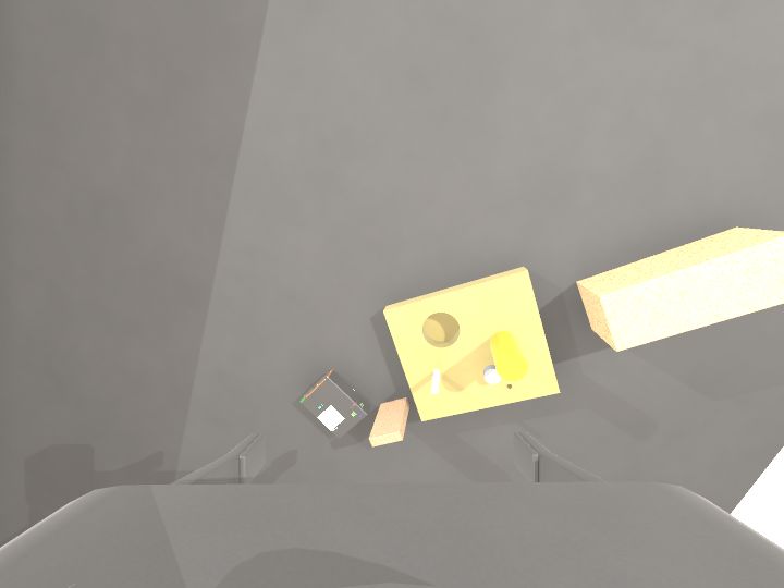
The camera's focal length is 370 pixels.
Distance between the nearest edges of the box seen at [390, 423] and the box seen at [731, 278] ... 19cm
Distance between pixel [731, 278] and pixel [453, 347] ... 21cm
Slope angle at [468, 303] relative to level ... 0 degrees
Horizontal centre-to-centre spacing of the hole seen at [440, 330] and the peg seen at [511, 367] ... 6cm
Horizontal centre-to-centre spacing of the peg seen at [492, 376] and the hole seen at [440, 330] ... 6cm
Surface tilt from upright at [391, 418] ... 0 degrees
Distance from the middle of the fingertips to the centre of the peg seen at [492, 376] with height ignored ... 8cm
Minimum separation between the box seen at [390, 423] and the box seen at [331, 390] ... 1cm
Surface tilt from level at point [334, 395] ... 0 degrees
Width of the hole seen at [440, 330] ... 3cm
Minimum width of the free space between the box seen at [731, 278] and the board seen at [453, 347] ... 4cm
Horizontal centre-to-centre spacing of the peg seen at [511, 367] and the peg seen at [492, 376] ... 3cm
